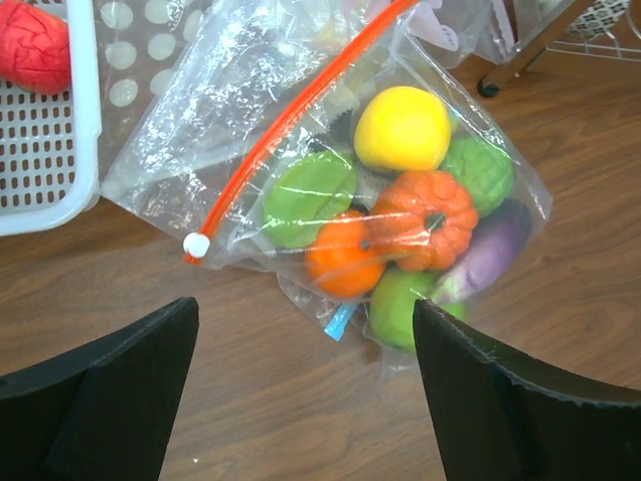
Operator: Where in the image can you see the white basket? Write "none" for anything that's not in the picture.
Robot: (x=84, y=110)
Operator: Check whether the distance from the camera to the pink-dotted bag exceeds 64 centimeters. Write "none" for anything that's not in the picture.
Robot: none
